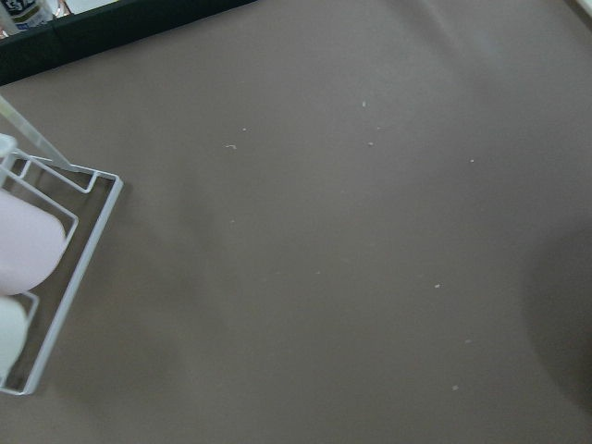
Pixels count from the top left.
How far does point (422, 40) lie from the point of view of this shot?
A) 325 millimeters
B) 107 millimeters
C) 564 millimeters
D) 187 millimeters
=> C) 564 millimeters
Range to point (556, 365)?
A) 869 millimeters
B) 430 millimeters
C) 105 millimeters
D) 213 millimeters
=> B) 430 millimeters
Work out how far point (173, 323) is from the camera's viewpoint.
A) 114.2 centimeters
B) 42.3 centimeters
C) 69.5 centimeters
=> B) 42.3 centimeters
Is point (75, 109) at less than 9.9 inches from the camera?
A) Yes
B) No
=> B) No
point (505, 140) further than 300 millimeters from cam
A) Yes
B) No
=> A) Yes
